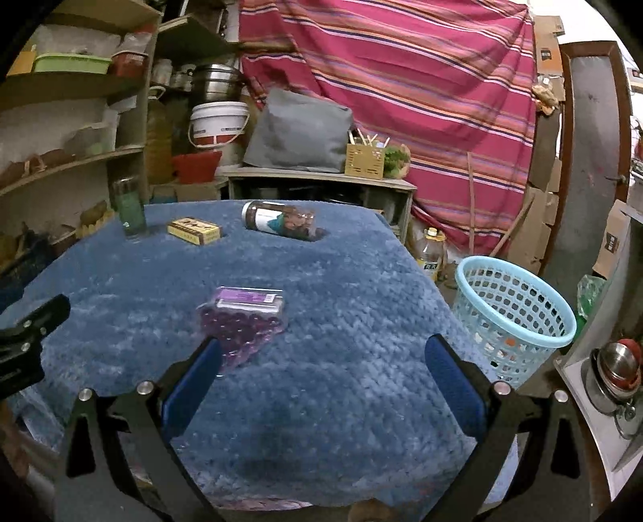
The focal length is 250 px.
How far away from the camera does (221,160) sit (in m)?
1.037

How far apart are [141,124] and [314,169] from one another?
769 mm

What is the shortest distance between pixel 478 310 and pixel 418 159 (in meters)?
1.195

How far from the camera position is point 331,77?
102.3 centimetres

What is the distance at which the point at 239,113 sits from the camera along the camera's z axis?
97.7cm

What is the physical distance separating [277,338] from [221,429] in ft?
0.325

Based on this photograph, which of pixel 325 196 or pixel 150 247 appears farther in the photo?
pixel 325 196

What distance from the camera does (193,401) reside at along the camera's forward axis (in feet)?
0.237

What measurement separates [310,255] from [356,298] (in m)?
0.123

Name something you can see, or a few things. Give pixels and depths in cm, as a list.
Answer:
- light blue basket (515,313): 39.5 cm
- bead pack (245,317): 22.7 cm

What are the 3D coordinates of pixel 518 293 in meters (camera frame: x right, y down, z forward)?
(0.401, 0.061, 0.389)

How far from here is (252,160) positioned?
3.524ft

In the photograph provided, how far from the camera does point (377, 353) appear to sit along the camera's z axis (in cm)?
20.3

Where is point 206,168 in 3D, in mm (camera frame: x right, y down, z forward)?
(-474, -391, 880)

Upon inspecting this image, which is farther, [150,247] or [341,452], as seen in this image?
[150,247]

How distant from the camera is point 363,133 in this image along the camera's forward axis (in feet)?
3.803

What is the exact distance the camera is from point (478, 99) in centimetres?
99.4

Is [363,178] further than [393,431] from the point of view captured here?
Yes
